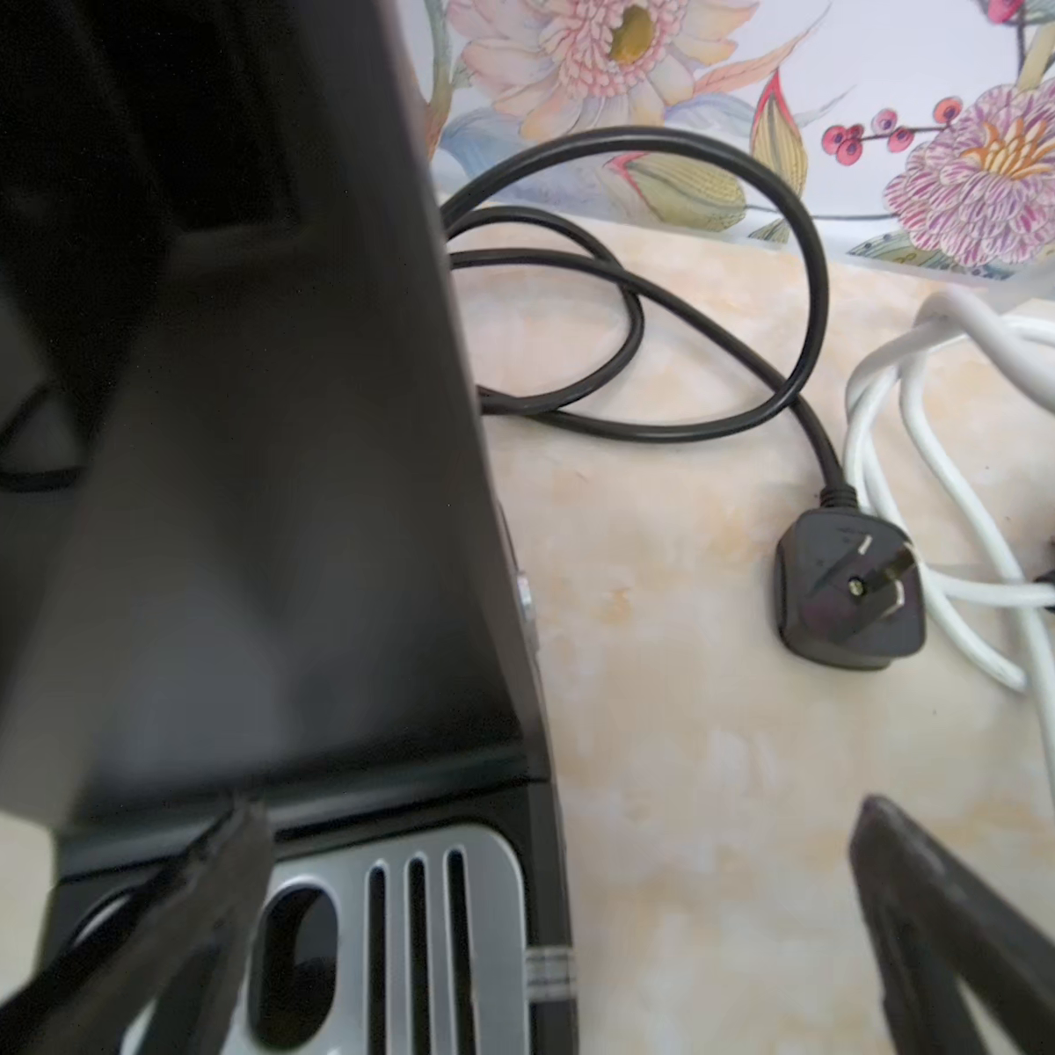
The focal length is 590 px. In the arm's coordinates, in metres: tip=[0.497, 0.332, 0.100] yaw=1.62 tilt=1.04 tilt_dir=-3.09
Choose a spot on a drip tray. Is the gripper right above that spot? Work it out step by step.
Drip tray: pixel (412, 914)
Where the gripper would land: (567, 874)
Offset right in the picture ≈ -0.034 m
Offset up in the picture ≈ -0.009 m
Picture right, in the arm's axes = (cos(yaw), sin(yaw)) = (cos(1.62), sin(1.62)) = (-0.049, 0.999)
Picture up, in the arm's axes = (-sin(yaw), cos(yaw)) = (-0.999, -0.049)
Move = offset right × picture right + offset up × picture up = -0.034 × (-0.049, 0.999) + (-0.009) × (-0.999, -0.049) = (0.011, -0.034) m
Goal = tip + move = (0.497, 0.332) + (0.011, -0.034) = (0.508, 0.298) m
Distance to move = √(0.011² + (-0.034)²) = 0.036 m
Lined up (within 0.02 m)? 0.036 ≥ 0.02, so no
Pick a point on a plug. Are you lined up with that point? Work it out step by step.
Plug: pixel (847, 593)
Where the gripper would land: (567, 874)
Offset right in the picture ≈ 0.085 m
Offset up in the picture ≈ 0.068 m
Picture right, in the arm's axes = (cos(yaw), sin(yaw)) = (cos(1.62), sin(1.62)) = (-0.049, 0.999)
Picture up, in the arm's axes = (-sin(yaw), cos(yaw)) = (-0.999, -0.049)
Move = offset right × picture right + offset up × picture up = 0.085 × (-0.049, 0.999) + 0.068 × (-0.999, -0.049) = (-0.072, 0.082) m
Goal = tip + move = (0.497, 0.332) + (-0.072, 0.082) = (0.425, 0.414) m
Distance to move = √((-0.072)² + 0.082²) = 0.109 m
Lined up (within 0.02 m)? 0.109 ≥ 0.02, so no
